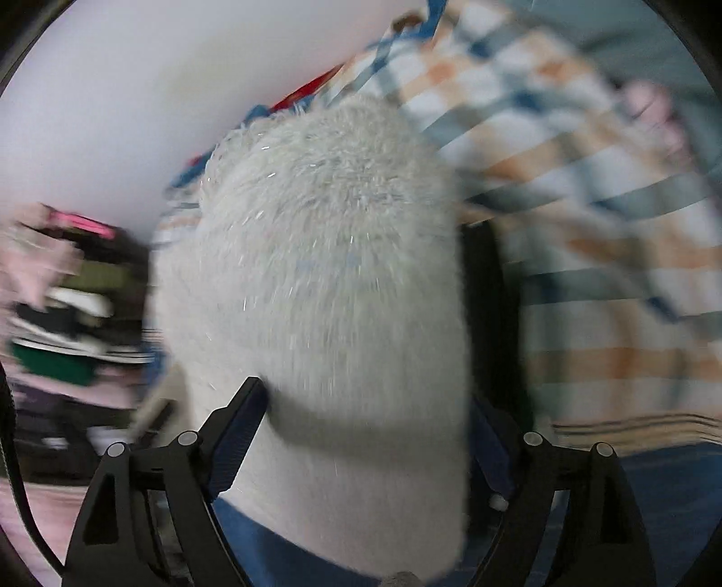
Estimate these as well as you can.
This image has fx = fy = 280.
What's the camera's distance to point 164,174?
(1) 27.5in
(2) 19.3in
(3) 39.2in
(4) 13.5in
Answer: (1)
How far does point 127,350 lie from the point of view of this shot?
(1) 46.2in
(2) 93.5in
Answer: (1)
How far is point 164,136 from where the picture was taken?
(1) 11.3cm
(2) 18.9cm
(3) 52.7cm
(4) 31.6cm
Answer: (3)
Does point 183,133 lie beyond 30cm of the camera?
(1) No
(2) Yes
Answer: (2)
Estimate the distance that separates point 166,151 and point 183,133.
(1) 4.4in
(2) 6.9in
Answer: (1)
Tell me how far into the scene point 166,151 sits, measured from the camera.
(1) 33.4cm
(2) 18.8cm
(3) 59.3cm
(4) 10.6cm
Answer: (3)
